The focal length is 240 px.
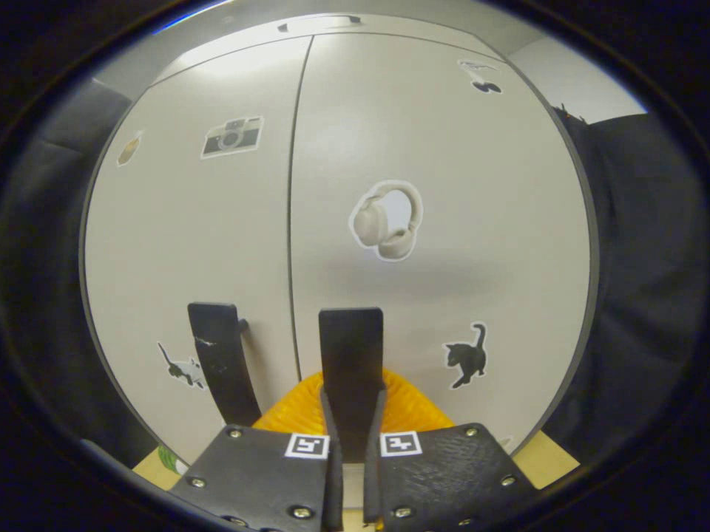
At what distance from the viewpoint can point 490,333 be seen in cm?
14.4

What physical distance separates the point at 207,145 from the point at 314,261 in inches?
5.50

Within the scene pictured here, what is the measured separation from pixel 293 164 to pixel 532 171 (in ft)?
0.613

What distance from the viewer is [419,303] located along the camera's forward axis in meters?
0.145

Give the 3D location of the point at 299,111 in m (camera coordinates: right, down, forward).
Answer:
(-0.040, -0.130, 0.137)

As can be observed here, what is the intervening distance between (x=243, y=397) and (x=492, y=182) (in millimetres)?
229

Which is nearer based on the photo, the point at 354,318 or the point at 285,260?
the point at 354,318

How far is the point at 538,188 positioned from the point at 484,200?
6.3 centimetres

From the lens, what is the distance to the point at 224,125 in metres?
0.136

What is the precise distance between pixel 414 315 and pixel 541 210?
5.54 inches

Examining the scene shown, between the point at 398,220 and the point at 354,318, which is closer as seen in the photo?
the point at 354,318

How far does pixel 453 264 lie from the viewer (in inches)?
5.67

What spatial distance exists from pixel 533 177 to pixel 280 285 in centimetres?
21.6

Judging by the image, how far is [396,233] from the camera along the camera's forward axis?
14.1 cm

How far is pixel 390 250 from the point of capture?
141 mm

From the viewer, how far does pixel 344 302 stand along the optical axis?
142 millimetres

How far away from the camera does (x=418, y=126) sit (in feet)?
0.457

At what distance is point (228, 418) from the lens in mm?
106

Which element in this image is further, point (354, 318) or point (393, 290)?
point (393, 290)

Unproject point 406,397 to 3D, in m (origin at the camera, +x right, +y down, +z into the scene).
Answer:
(0.026, 0.074, 0.099)

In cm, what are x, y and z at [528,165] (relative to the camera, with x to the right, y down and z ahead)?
(14.3, -9.5, 13.9)
